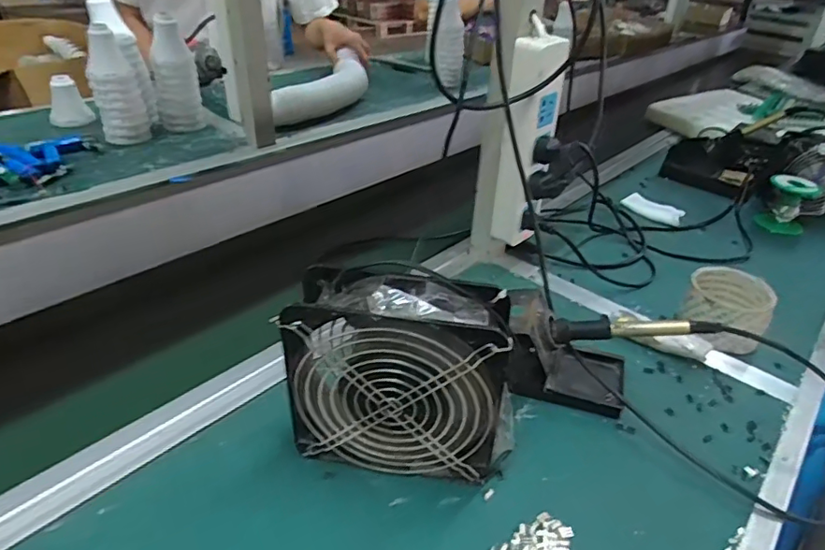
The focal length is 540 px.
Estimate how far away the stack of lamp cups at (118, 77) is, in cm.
86.3
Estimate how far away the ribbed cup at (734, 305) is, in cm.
59.0
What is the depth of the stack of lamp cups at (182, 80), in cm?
94.2
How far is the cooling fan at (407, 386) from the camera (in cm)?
39.4
